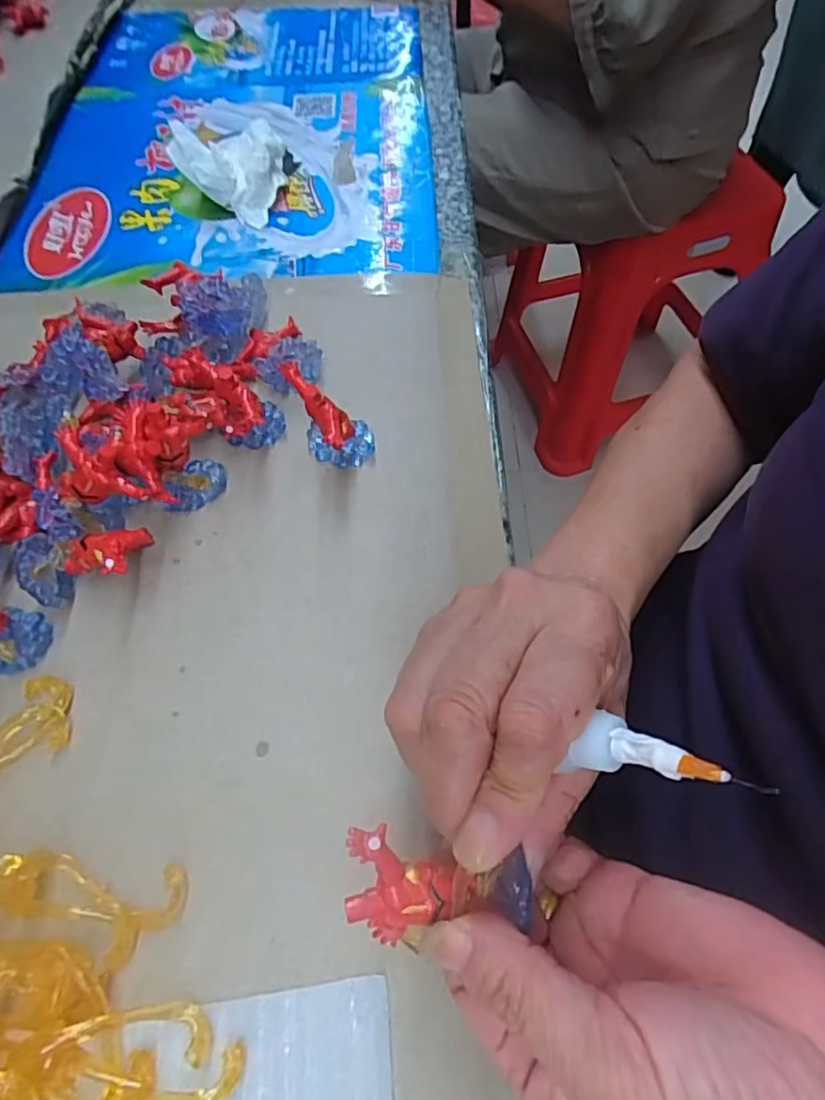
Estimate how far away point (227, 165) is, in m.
0.41
